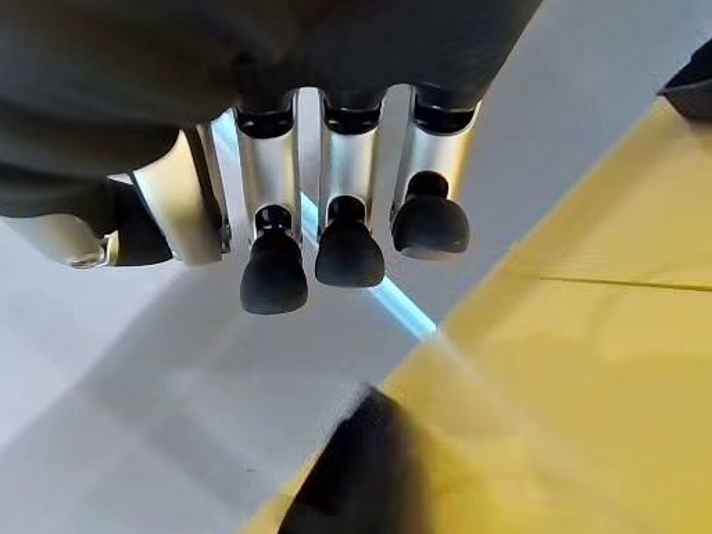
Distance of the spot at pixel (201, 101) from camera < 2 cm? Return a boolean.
False
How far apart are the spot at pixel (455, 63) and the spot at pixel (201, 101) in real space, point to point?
45 mm
